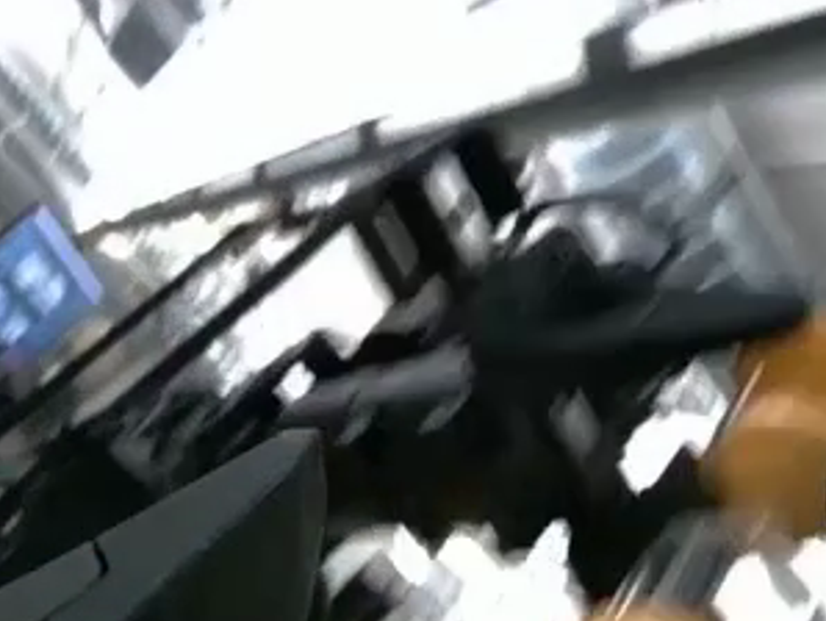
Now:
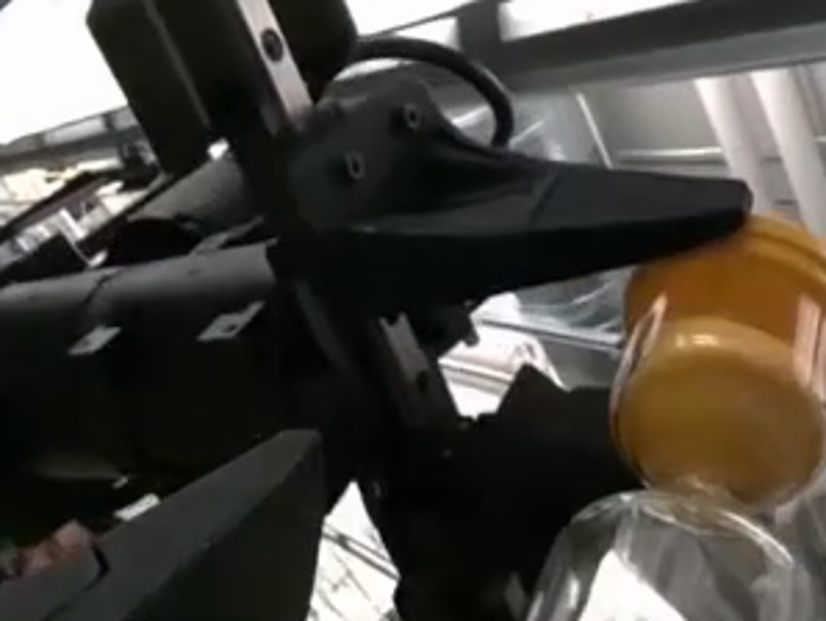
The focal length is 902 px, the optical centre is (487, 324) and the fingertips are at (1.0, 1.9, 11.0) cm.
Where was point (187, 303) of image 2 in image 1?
[410, 404]
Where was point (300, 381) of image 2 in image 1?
[499, 453]
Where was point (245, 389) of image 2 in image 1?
[456, 462]
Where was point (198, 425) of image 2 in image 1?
[430, 489]
